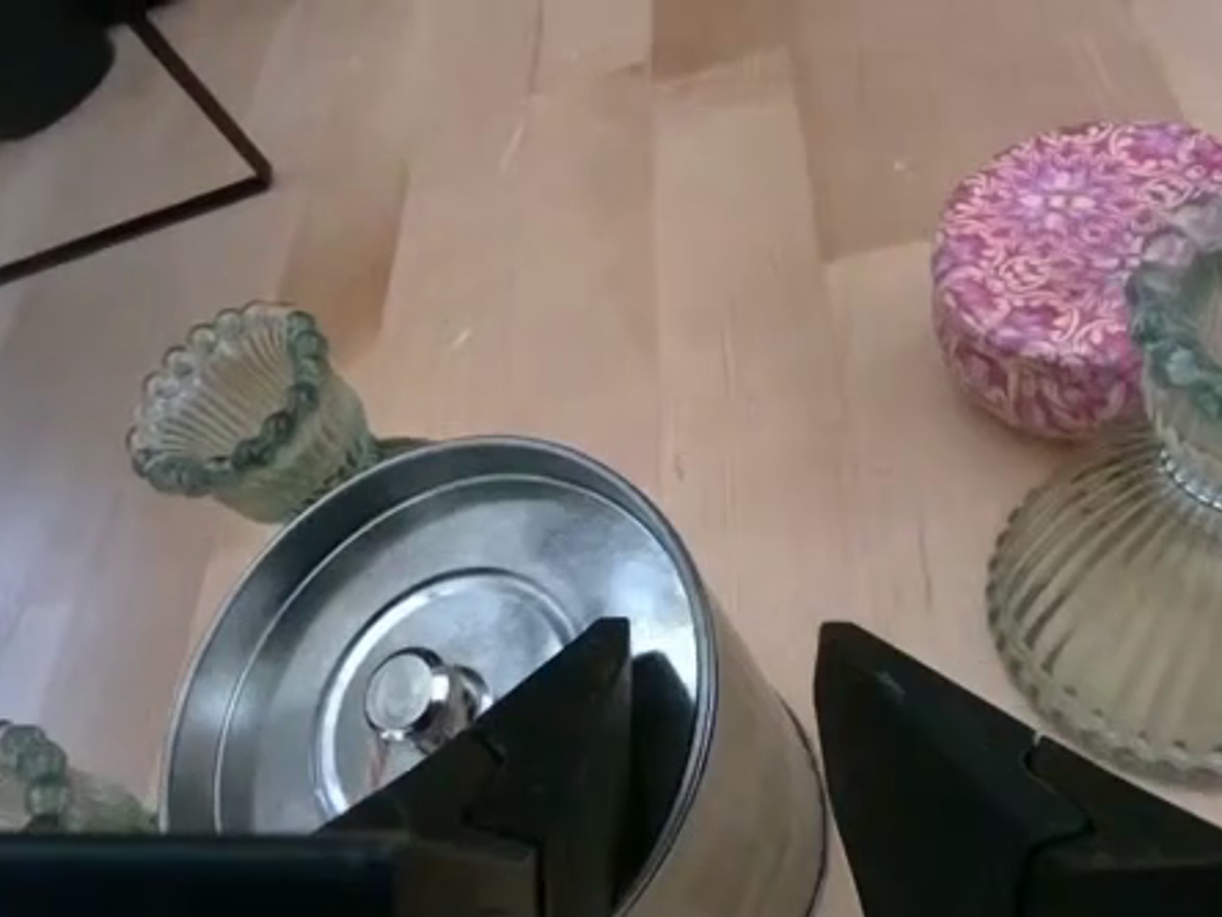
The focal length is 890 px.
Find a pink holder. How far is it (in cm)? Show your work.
Location: (1072, 227)
Opposite edges: (990, 410), (1128, 125)
Span in the image = √((1128 - 990)² + (410 - 125)²) = 317 px
True span ≈ 5.8 cm
Distance from the camera = focal length · true span / span in the image = 890 · 5.8 / 317 = 16.3 cm
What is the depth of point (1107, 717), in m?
0.16
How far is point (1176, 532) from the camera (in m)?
0.13
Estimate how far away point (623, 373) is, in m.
0.23
